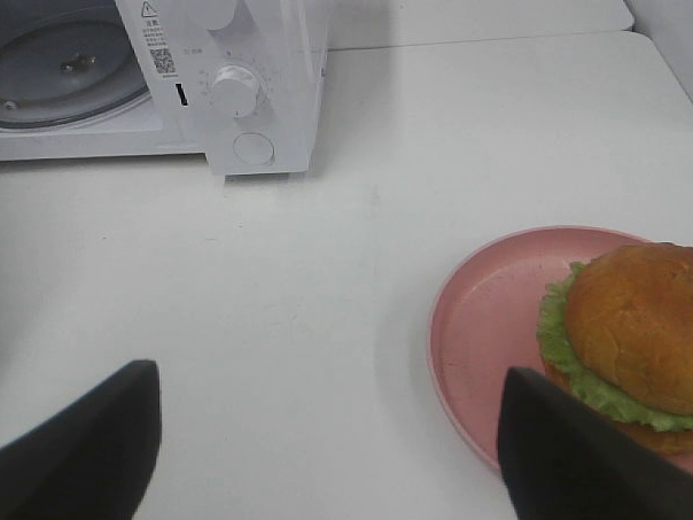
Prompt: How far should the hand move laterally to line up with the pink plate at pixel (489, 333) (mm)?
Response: 111 mm right, approximately.

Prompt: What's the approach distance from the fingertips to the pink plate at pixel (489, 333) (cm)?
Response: Around 24.6 cm to go.

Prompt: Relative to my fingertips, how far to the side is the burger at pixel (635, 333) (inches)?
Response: 6.1 in right to line up with the burger at pixel (635, 333).

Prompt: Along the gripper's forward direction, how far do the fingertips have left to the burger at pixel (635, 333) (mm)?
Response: About 154 mm along the axis.

